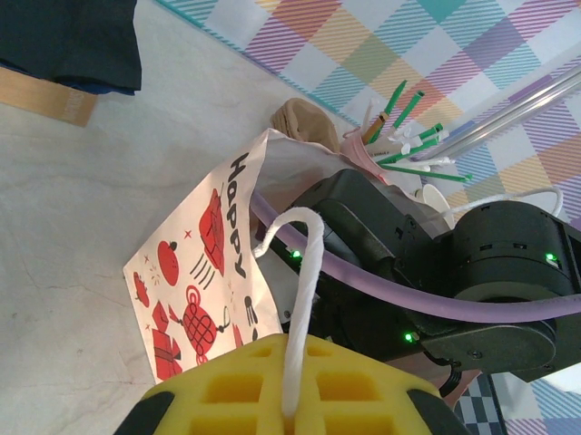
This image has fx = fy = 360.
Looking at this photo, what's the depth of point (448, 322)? Roughly 17.3 centimetres from the viewpoint.
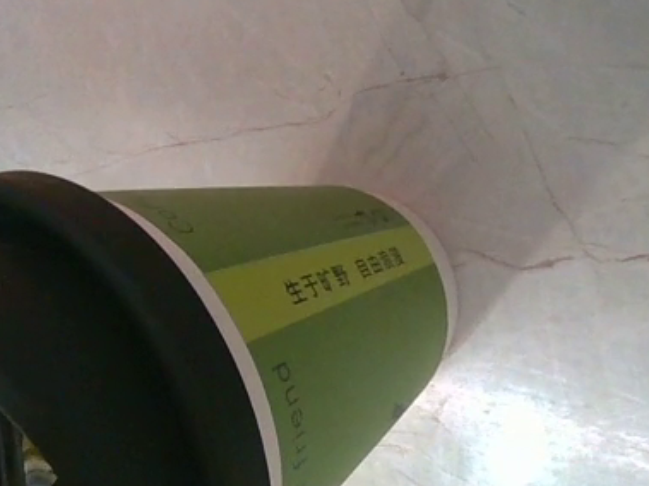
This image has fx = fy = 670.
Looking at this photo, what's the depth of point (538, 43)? Roughly 15.9 centimetres from the viewpoint.
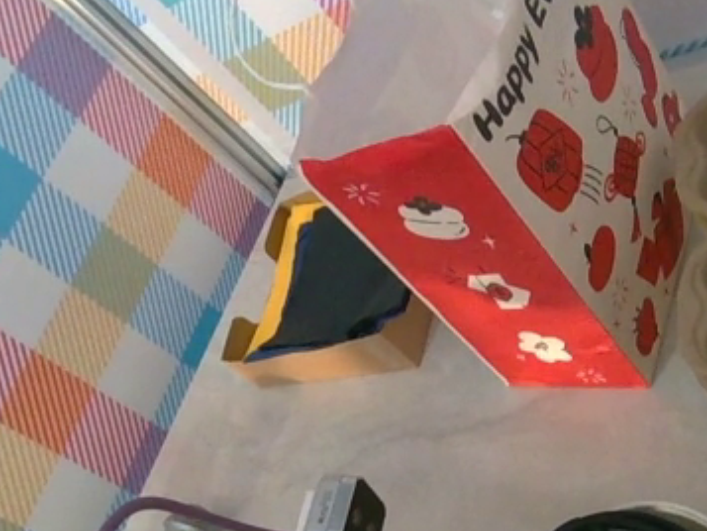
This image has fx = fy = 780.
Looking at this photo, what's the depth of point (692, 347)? Roughly 41.8 centimetres from the viewpoint.
